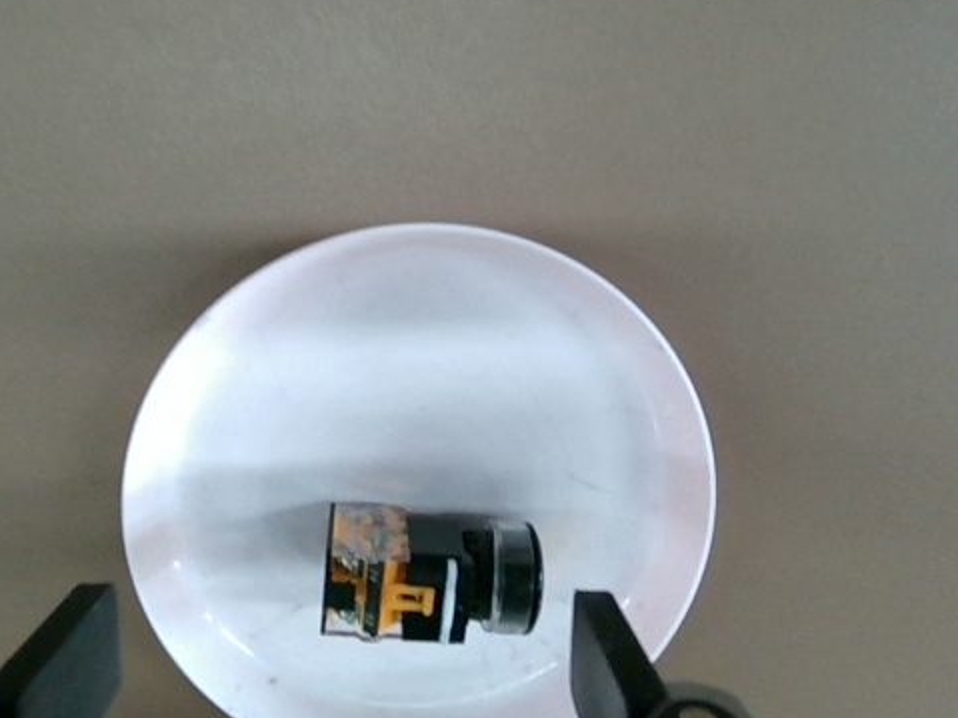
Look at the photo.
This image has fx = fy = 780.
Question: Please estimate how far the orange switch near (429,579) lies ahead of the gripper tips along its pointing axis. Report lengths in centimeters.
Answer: Something like 6.2 centimeters.

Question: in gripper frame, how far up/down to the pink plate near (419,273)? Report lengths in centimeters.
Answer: Shift 6.7 centimeters up.

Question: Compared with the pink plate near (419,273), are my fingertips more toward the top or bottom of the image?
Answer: The fingertips are nearer the bottom of the image than the pink plate near (419,273).

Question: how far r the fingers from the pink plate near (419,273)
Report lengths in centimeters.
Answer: 10.9 centimeters in a straight line.

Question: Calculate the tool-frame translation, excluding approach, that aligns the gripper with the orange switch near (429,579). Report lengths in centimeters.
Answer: Shift 1.9 centimeters right and 2.2 centimeters down.

